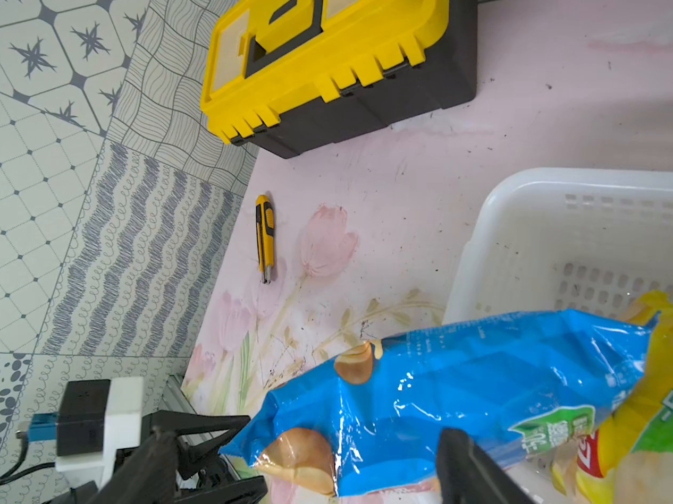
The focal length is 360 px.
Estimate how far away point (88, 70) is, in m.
0.544
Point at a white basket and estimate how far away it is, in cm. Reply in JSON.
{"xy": [581, 239], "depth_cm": 30.8}
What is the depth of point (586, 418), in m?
0.166
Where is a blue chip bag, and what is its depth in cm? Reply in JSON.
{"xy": [521, 378], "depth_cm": 16.8}
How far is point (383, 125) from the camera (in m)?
0.496
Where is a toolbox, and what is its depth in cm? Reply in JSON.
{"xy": [344, 49], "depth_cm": 35.6}
